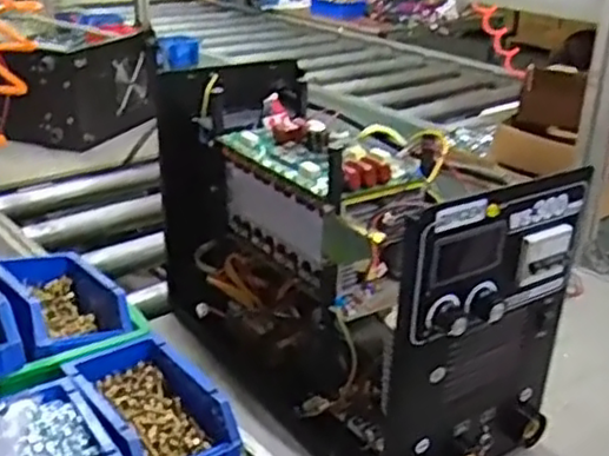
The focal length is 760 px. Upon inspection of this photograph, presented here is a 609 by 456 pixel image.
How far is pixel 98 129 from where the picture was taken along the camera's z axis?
1.54 metres

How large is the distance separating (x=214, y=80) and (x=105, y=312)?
0.29 metres

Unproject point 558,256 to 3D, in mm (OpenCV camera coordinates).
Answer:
(214, 24, 632)

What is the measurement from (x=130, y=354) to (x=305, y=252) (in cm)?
20.1

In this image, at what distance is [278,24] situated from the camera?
8.638ft

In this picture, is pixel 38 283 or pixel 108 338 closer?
pixel 108 338

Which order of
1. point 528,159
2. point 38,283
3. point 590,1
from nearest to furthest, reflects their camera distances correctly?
point 38,283
point 590,1
point 528,159

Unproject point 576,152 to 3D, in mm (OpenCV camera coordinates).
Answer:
(394, -109, 1090)

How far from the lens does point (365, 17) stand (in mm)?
2652

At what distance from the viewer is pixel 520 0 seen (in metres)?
1.13

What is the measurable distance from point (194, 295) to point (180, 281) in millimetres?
26

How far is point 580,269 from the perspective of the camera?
105.8 cm

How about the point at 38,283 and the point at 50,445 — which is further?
the point at 38,283

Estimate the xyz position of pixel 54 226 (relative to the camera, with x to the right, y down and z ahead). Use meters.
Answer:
(-0.397, -0.001, 1.226)

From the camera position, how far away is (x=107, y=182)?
1442 millimetres

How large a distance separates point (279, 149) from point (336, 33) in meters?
1.84

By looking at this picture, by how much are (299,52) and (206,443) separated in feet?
6.04

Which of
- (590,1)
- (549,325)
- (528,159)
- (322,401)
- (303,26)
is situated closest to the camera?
(549,325)

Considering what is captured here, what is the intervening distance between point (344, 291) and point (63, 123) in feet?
3.01

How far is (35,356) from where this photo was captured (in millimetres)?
716

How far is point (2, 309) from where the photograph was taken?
71.0 cm

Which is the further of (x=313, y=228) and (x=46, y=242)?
(x=46, y=242)

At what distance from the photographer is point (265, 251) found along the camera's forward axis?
0.82m
